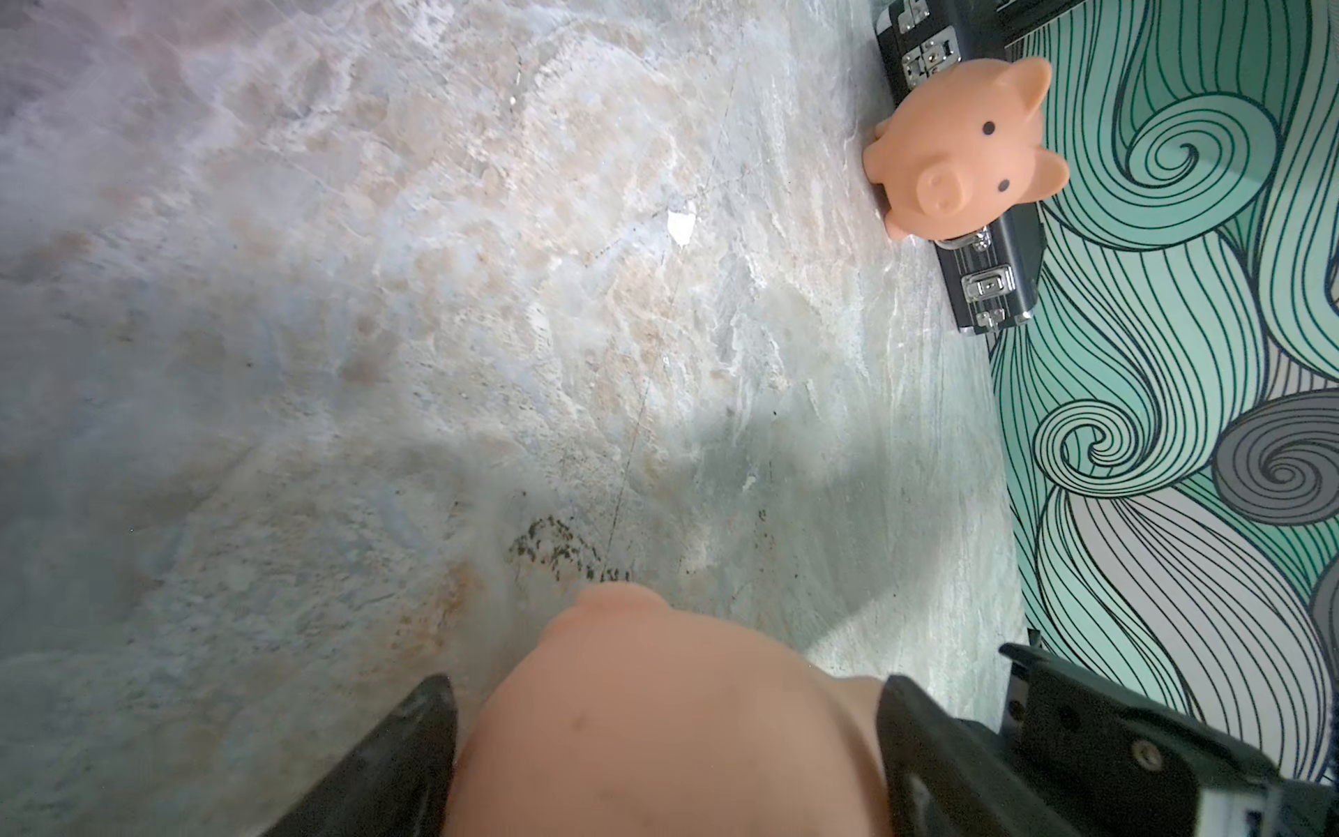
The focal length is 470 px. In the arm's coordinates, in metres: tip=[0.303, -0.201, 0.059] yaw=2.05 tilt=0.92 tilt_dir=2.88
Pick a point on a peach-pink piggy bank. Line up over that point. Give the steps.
Peach-pink piggy bank: at (959, 161)
Where the gripper would land: (532, 637)
Gap right in the image ≈ 0.272 m
Gap up in the image ≈ 0.248 m
Image right, in the arm's axes = (cos(yaw), sin(yaw)) = (cos(2.05), sin(2.05)) = (-0.461, 0.887)
Image up, in the arm's axes = (-sin(yaw), cos(yaw)) = (-0.887, -0.461)
Move = gap right × image right + gap up × image up = 0.272 × (-0.461, 0.887) + 0.248 × (-0.887, -0.461) = (-0.345, 0.127) m
Target = tip + move = (0.303, -0.201) + (-0.345, 0.127) = (-0.042, -0.074) m
Length of the move = √((-0.345)² + 0.127²) = 0.368 m
Already lined up (within 0.02 m)? 0.368 ≥ 0.02, so no
